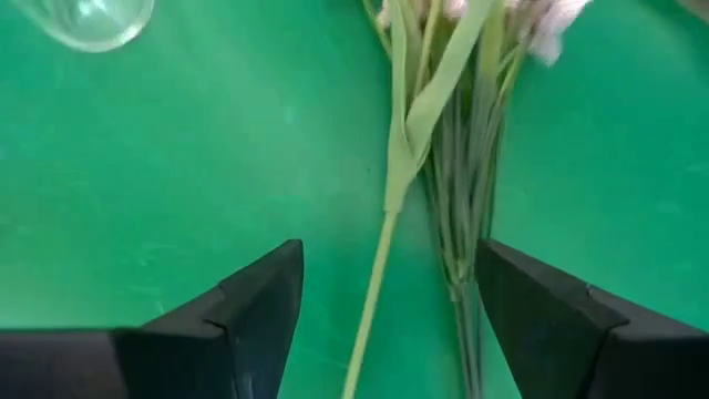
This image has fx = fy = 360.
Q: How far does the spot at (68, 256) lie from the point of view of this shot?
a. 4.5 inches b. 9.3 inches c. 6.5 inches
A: c. 6.5 inches
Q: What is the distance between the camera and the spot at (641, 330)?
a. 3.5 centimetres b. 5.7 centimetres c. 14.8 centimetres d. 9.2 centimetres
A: b. 5.7 centimetres
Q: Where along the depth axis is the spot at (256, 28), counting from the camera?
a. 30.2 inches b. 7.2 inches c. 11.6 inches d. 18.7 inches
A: b. 7.2 inches
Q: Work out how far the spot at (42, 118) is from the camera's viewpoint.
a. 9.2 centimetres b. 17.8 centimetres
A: b. 17.8 centimetres
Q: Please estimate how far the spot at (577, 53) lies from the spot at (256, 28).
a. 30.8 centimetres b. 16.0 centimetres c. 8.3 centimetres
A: b. 16.0 centimetres
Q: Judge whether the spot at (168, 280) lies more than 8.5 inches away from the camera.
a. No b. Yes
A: a. No
